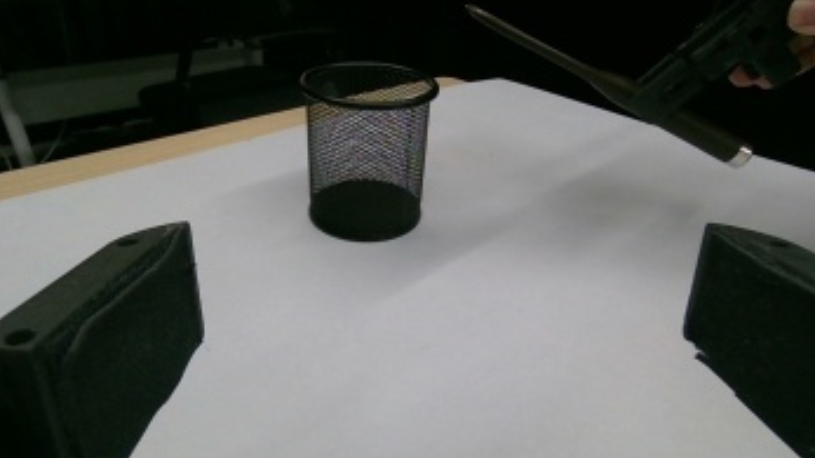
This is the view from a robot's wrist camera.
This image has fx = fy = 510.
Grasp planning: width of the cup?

roughly 75 mm

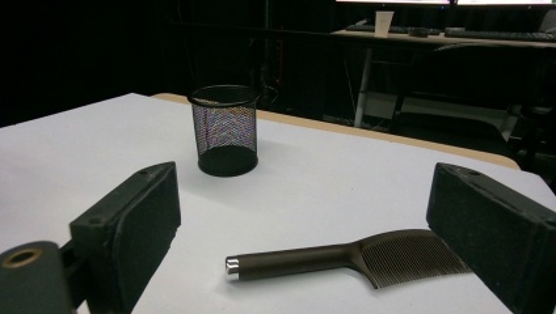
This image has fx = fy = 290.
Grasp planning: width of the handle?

roughly 18 mm

